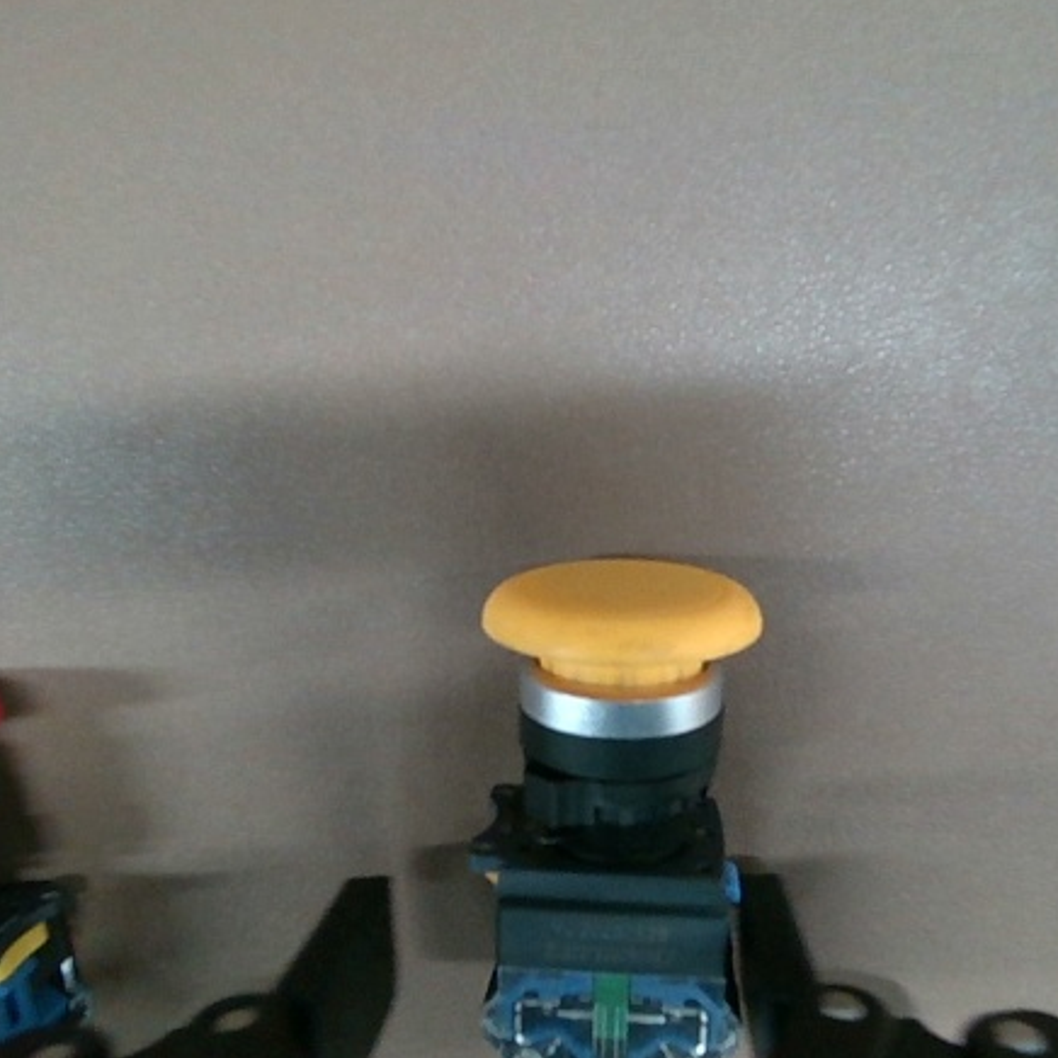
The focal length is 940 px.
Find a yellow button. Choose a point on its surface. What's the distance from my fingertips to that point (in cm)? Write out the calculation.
Where the fingertips would meet: at (562, 918), depth: about 16.4 cm
Yellow button: at (605, 622), depth: about 12.8 cm
Ahead = object depth - fingertip depth = 12.8 - 16.4 = -3.6 cm
Right of the fingertips: about 0.8 cm
Down from the fingertips: about -5.3 cm
Total distance = sqrt(ahead^2 + right^2 + down^2) = sqrt((-3.6)^2 + 0.8^2 + (-5.3)^2) = 6.5 cm
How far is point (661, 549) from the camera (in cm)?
15.3
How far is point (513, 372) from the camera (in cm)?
14.8
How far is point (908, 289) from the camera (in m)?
0.144
